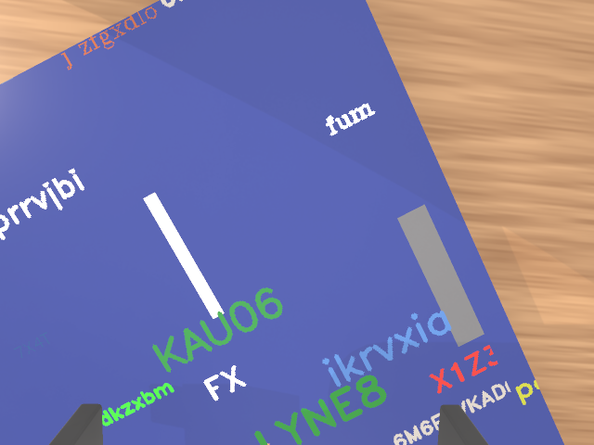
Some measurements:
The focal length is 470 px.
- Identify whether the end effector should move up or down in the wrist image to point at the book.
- Up.
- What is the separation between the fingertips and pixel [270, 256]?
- 4.7 centimeters.
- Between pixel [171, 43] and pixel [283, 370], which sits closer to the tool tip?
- Pixel [283, 370].
